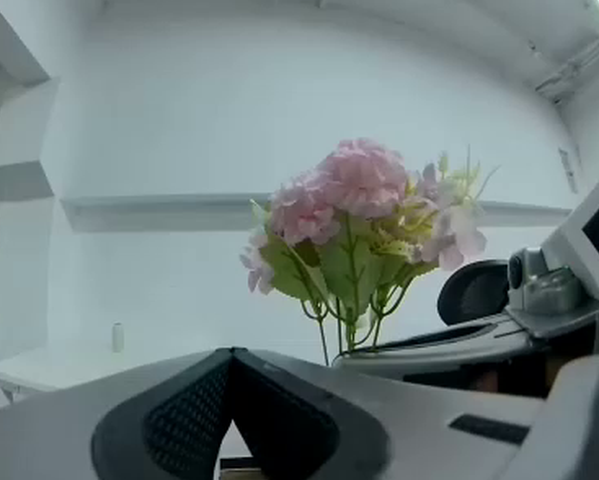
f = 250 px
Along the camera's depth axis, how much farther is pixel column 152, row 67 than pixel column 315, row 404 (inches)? 37.7 in
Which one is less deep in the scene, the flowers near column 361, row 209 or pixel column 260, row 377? pixel column 260, row 377
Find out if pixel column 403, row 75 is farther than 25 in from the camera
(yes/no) yes
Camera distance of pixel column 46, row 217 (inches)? 29.3 in
